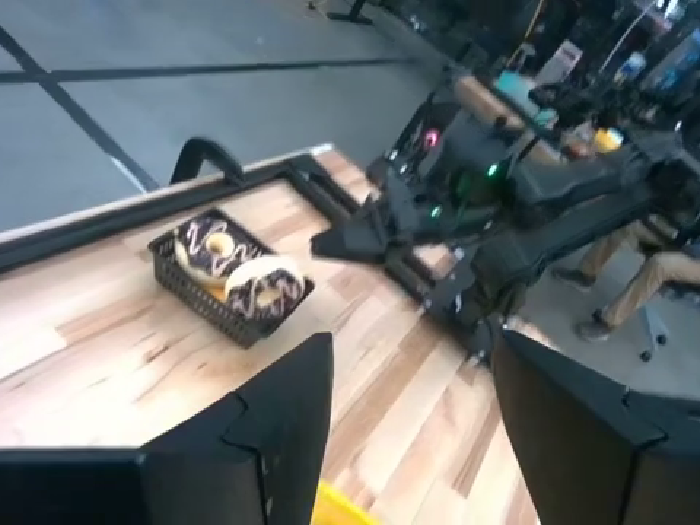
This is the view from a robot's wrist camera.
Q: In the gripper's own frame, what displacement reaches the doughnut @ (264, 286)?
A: 12.9 centimeters to the left, 13.4 centimeters down and 36.6 centimeters forward
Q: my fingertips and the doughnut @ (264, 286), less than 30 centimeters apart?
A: no
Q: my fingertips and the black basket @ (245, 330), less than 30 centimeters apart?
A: no
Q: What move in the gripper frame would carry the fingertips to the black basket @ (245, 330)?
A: 15.1 centimeters to the left, 18.0 centimeters down and 35.4 centimeters forward
